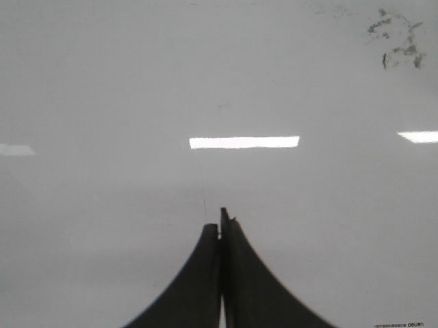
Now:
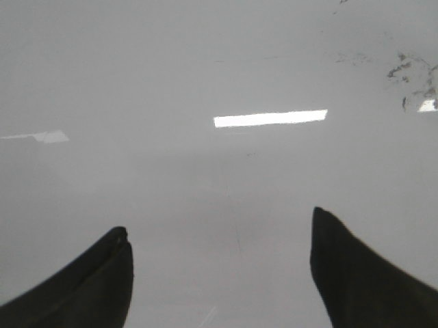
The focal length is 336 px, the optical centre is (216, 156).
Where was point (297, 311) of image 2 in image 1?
hidden
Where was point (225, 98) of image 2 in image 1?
[198, 44]
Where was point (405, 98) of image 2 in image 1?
[385, 54]
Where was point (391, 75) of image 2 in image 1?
[372, 30]
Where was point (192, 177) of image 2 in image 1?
[157, 129]
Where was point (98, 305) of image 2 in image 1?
on the gripper
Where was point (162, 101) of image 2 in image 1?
[128, 44]
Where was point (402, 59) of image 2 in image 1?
[382, 14]
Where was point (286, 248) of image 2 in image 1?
[258, 212]
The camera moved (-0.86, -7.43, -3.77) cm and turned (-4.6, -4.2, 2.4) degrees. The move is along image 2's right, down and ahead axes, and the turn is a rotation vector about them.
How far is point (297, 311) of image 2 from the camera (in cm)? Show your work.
In image 1: hidden, so can't triangulate
Estimated depth ≈ 37.6 cm
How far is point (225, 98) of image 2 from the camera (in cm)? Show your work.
In image 1: (198, 44)
Lens distortion: small
With the camera's turn undone = (198, 44) rotated by (4.6, 4.2, -2.4) degrees = (217, 14)
Disparity in y = 14 − 98 = -84 px
Pixels from centre = 14 − 156 = -142 px
Depth = (focal length × move down − pixels from centre × move ahead) / disparity = (336 × (-7.43) − (-142) × (-3.77)) / (-84) = (-2496.48 − 535.34) / (-84) = -3031.82 / (-84) = 36.1 cm
